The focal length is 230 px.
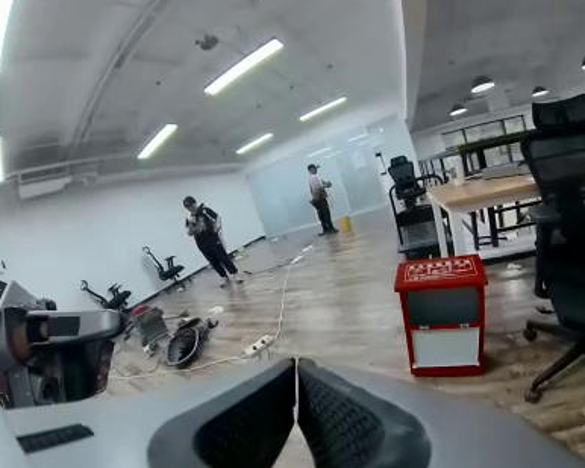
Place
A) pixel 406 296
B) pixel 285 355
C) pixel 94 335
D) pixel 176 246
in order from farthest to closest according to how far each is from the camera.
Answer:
pixel 176 246 → pixel 285 355 → pixel 406 296 → pixel 94 335

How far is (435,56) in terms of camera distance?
3.701m

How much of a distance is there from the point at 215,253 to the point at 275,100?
4266 mm

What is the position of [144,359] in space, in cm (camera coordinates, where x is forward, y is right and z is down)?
(194.6, -154.6, 128.5)

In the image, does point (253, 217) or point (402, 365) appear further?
point (253, 217)

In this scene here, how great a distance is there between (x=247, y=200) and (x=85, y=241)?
4.919 meters

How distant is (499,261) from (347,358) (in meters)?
1.562

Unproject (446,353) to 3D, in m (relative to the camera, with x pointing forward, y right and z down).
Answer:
(0.802, 0.668, 0.513)

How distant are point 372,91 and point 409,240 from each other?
4978 mm

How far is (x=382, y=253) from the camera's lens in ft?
9.023

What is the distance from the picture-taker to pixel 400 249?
215.8 centimetres

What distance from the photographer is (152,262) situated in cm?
471.9

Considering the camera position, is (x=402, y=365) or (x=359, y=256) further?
(x=359, y=256)

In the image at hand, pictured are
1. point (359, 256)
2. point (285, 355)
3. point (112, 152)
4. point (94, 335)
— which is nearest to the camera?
point (94, 335)

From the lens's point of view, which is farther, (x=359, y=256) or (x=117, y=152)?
(x=117, y=152)

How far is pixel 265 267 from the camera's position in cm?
403.0

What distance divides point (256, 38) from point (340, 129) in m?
3.545

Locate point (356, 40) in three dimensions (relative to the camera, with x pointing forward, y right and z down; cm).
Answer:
(368.3, 123.4, -383.3)

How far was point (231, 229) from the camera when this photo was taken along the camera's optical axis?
681.8cm

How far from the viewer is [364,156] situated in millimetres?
5998

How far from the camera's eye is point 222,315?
8.315ft

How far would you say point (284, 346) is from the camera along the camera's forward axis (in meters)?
1.576

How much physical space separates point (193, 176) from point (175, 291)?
328.6cm
